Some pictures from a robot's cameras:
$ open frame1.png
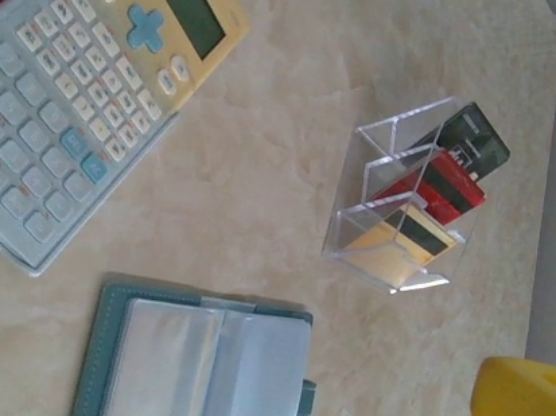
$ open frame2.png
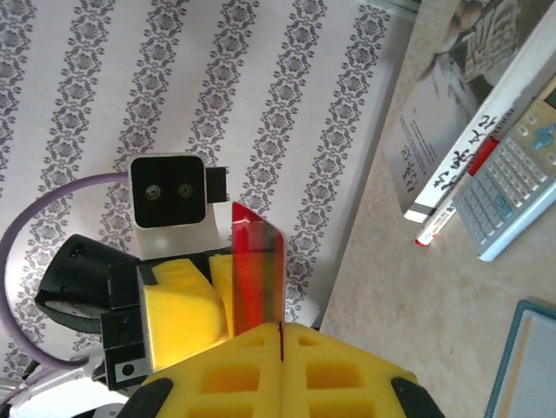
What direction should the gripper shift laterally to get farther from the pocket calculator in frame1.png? Right.
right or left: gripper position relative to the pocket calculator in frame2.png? Left.
